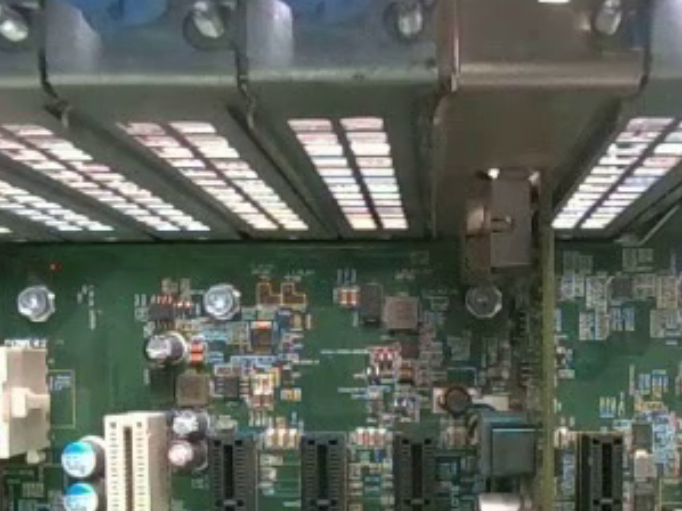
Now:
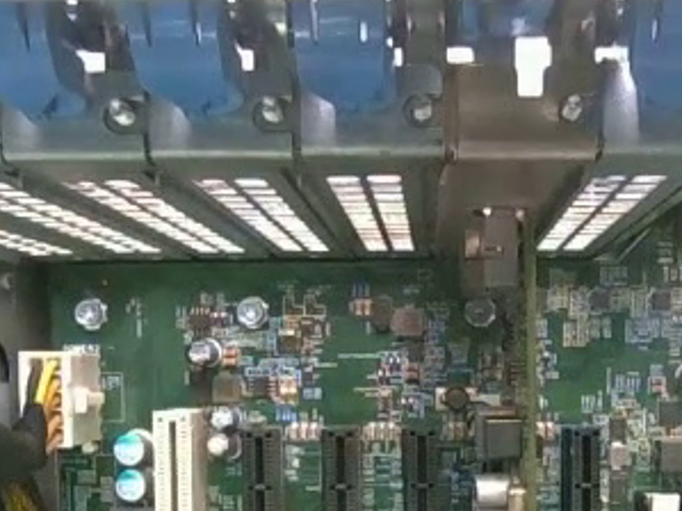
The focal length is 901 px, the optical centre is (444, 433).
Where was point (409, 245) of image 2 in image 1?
[402, 222]
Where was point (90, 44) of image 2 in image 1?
out of view
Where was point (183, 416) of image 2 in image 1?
[139, 421]
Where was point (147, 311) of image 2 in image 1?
[101, 300]
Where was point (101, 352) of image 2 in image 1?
[49, 347]
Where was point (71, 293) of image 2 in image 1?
[15, 279]
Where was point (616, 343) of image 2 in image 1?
[641, 337]
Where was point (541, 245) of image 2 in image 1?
[557, 220]
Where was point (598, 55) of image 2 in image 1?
out of view
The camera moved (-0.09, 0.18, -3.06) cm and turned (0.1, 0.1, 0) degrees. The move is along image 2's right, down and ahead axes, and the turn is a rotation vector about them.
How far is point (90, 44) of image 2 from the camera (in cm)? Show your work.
Match in image 1: out of view, so can't triangulate
Depth by eye ≈ 11.8 cm
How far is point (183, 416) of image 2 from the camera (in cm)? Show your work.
Match in image 1: (139, 421)
Lens distortion: small
Without the rotation = (139, 421) rotated by (-0.1, -0.1, 0) degrees = (137, 423)
Shift in x = 137 - 183 = -46 px
Pixels from centre = 137 - 444 = -307 px
Depth = (focal length * move right - pixels from centre * move ahead) / shift = (901 * (-0.09) - (-307) * (-3.06)) / (-46) = (-81.09 - 939.42) / (-46) = -1020.51 / (-46) = 22.2 cm
